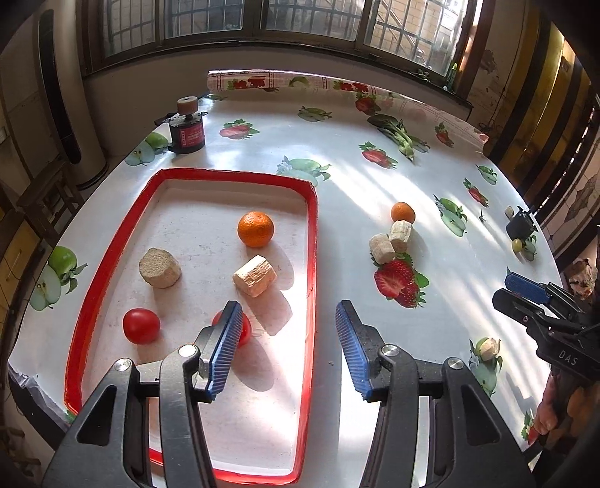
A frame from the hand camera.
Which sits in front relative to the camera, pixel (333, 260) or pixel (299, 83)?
pixel (333, 260)

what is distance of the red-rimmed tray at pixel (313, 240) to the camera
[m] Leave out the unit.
0.225

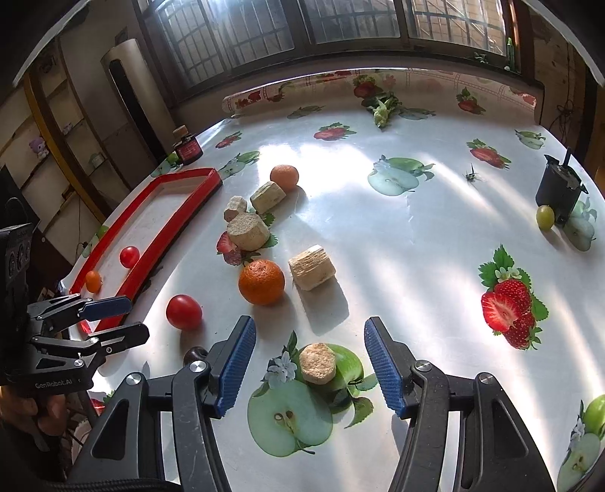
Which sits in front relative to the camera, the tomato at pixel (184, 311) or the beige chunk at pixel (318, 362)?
beige chunk

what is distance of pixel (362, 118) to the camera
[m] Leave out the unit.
0.388

